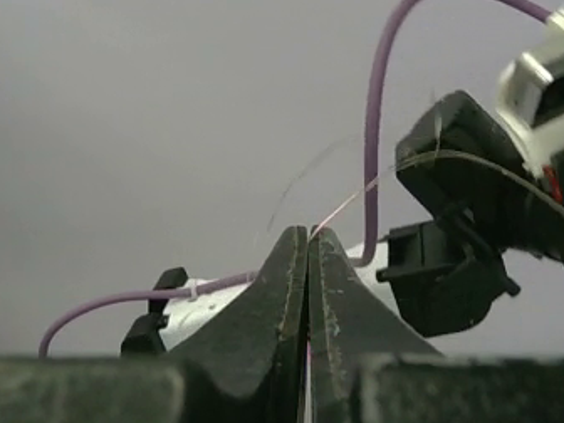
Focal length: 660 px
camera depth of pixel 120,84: 78.2 centimeters.
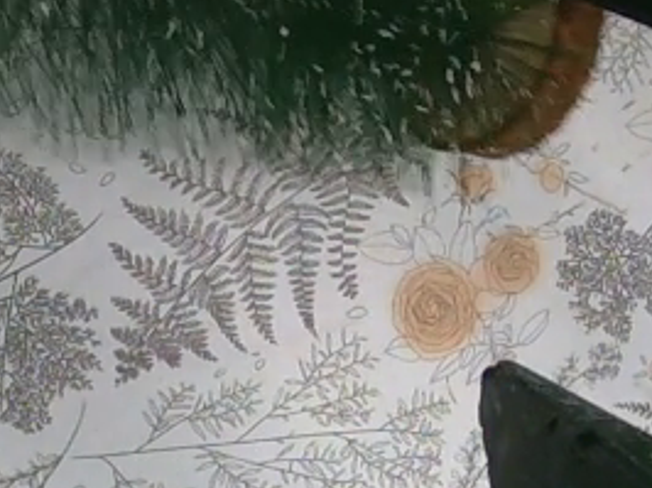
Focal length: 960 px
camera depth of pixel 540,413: 12.5 centimeters.
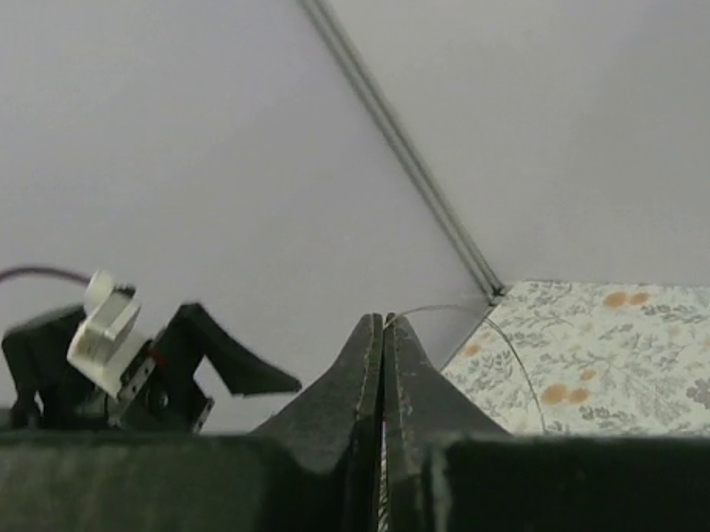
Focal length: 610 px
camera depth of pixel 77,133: 84.4 centimeters.
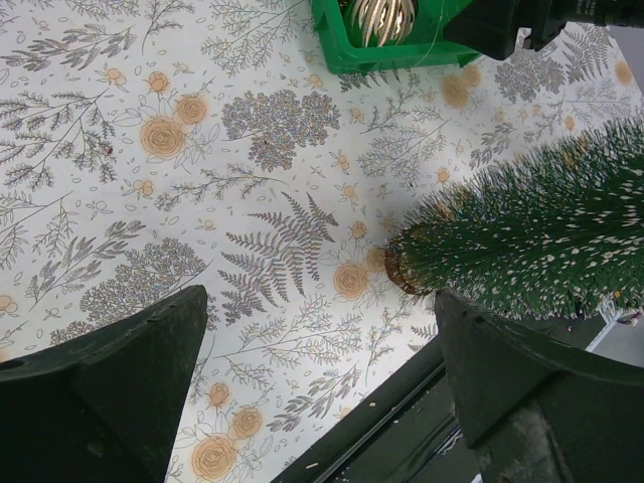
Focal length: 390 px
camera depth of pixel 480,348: 10.5 centimeters.
